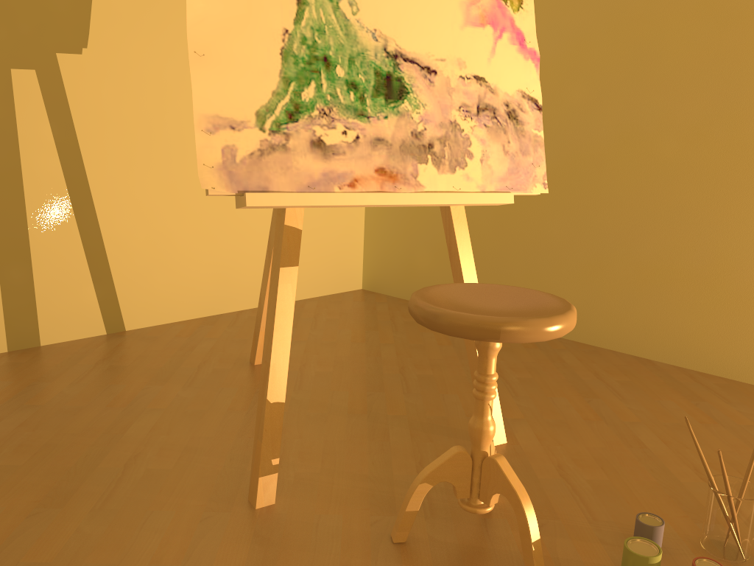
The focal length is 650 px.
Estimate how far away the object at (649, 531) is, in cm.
147.0
